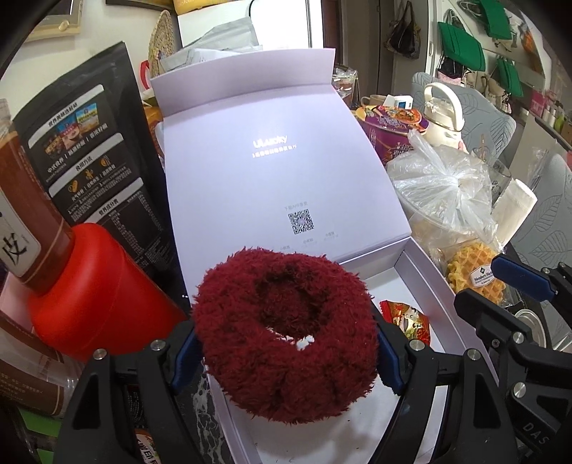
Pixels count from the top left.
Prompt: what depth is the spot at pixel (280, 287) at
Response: From the lens, the spot at pixel (280, 287) is about 4.3 in away.

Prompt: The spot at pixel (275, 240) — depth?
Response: The spot at pixel (275, 240) appears at a camera distance of 7.3 in.

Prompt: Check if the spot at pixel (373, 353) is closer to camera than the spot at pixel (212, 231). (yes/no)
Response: Yes

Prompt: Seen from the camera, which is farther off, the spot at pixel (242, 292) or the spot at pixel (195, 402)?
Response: Of the spot at pixel (242, 292) and the spot at pixel (195, 402), the one with the larger depth is the spot at pixel (195, 402).

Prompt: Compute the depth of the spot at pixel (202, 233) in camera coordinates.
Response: The distance from the camera to the spot at pixel (202, 233) is 7.1 in.

